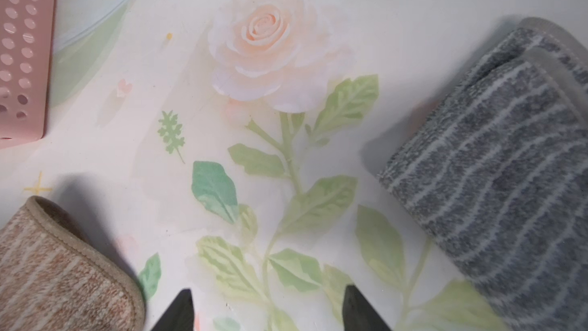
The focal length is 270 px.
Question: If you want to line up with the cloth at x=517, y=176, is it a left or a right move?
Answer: Hmm, right.

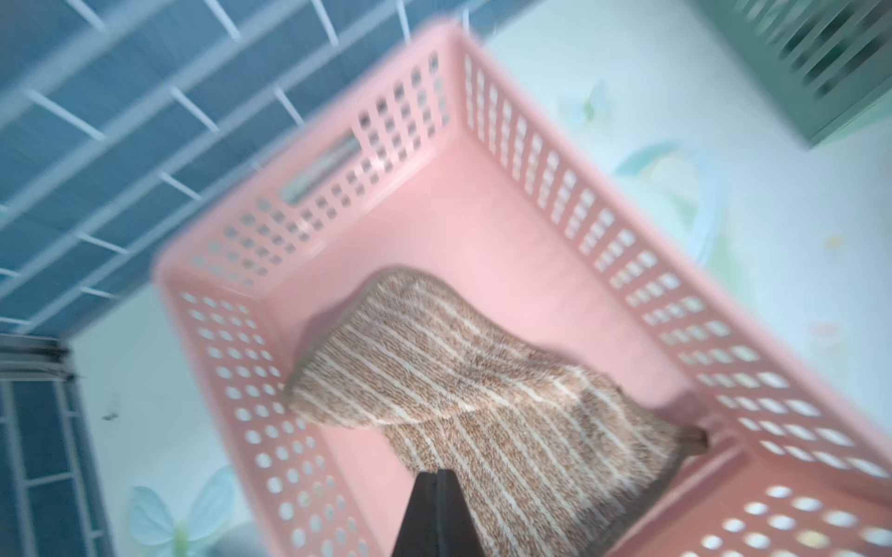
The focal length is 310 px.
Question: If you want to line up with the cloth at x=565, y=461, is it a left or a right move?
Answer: Hmm, right.

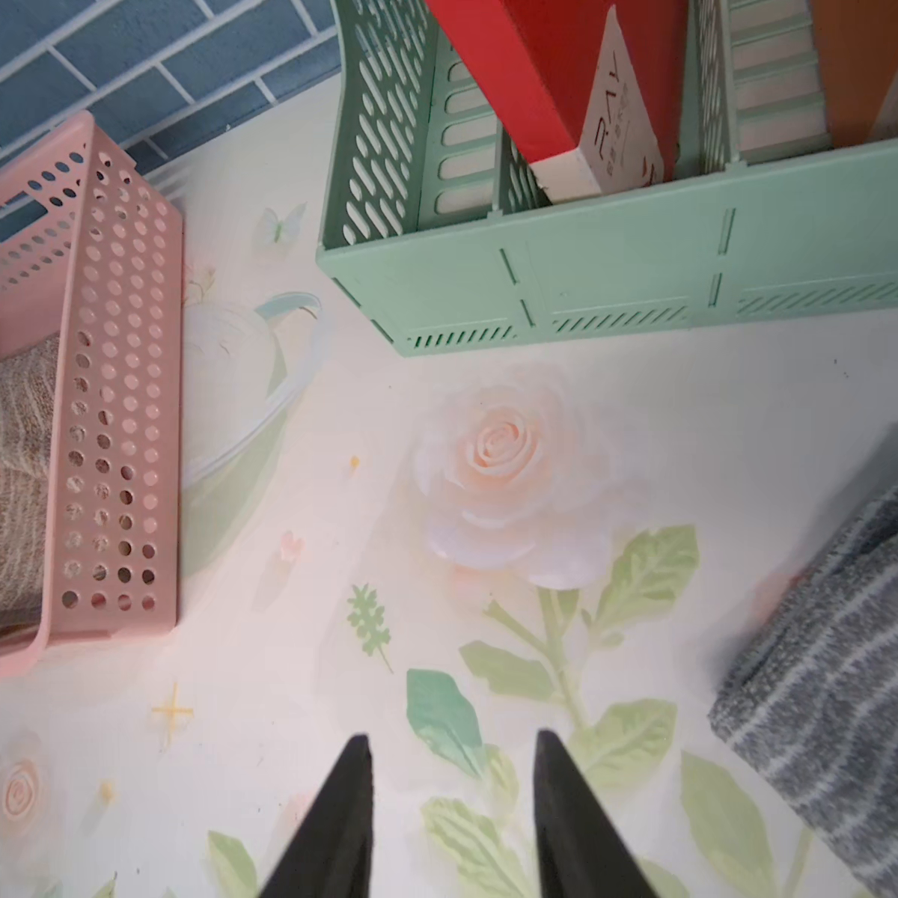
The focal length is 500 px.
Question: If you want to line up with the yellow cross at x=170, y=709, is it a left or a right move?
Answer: Hmm, left.

